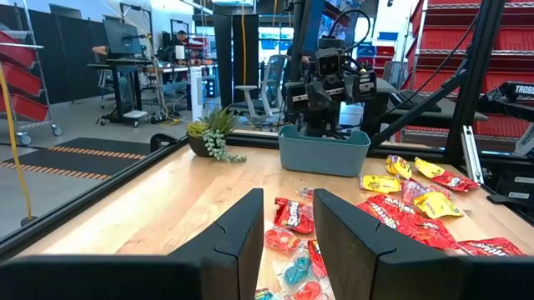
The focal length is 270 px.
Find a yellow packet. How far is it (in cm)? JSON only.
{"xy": [430, 170], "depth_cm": 62.4}
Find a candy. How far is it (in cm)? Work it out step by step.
Pixel: (385, 184)
Edges: (360, 183), (399, 185)
Apparent size = √((399 − 360)² + (185 − 183)²) = 39 px
Real size ≈ 7.8 cm
Depth = focal length × real size / apparent size = 270 × 7.8 / 39 = 54.0 cm
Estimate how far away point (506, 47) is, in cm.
239.1
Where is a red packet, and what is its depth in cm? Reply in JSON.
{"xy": [494, 247], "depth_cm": 36.4}
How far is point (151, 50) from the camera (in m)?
4.271
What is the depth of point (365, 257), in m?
0.065
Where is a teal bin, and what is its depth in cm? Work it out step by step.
Pixel: (319, 155)
Edges: (279, 147), (366, 155)
Apparent size = √((366 − 279)² + (155 − 147)²) = 87 px
Real size ≈ 18.7 cm
Depth = focal length × real size / apparent size = 270 × 18.7 / 87 = 58.0 cm
